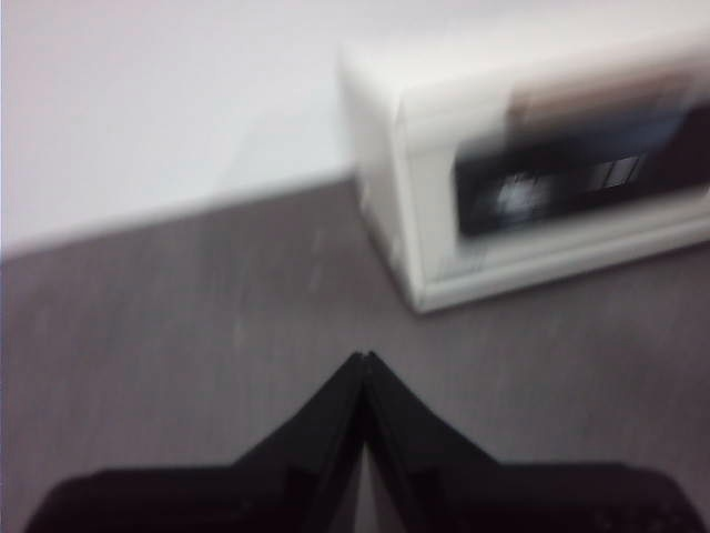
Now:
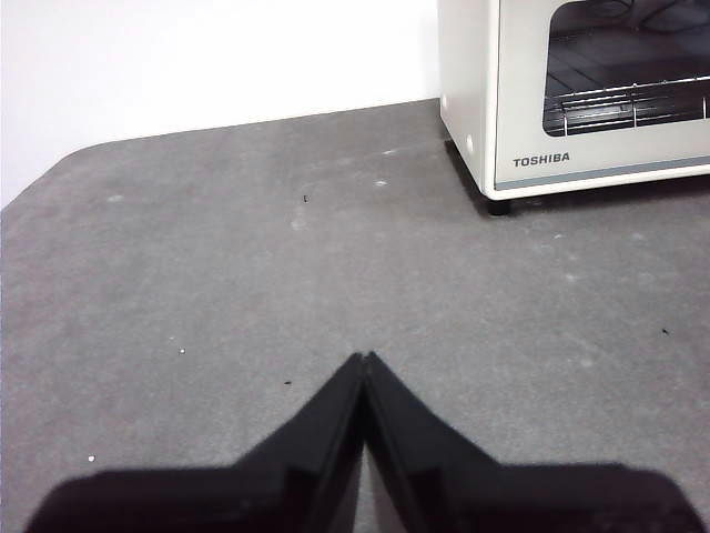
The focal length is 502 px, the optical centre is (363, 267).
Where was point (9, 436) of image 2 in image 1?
out of view
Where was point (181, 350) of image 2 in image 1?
hidden
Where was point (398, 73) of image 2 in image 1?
[314, 154]
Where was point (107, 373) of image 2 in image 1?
out of view
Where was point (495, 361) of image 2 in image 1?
hidden
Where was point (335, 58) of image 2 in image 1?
[251, 147]
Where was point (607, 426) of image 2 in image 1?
out of view
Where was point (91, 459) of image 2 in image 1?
out of view
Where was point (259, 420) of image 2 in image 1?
out of view
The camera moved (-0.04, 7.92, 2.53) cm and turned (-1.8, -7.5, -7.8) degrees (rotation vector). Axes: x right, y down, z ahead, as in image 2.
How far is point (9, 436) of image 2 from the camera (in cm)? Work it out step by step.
Match in image 1: out of view, so can't triangulate
Depth ≈ 27.7 cm
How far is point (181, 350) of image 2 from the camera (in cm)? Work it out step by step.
Match in image 1: hidden, so can't triangulate
Depth ≈ 32.0 cm
